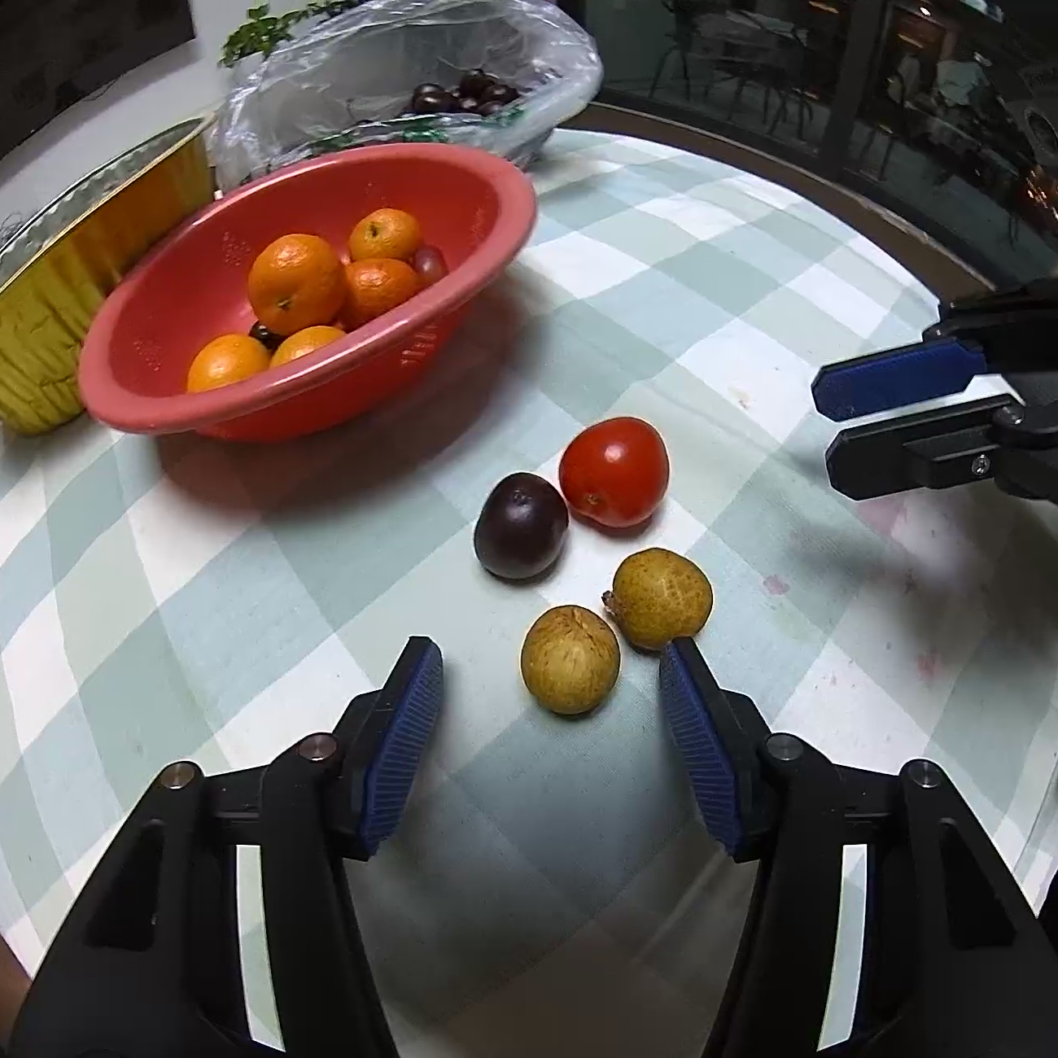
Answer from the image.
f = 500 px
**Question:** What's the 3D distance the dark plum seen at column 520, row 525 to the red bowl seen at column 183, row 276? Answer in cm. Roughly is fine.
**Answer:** 22

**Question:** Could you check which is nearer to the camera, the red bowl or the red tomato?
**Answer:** red tomato

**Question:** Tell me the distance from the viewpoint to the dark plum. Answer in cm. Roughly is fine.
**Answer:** 13

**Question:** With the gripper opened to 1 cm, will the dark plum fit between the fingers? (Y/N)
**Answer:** N.

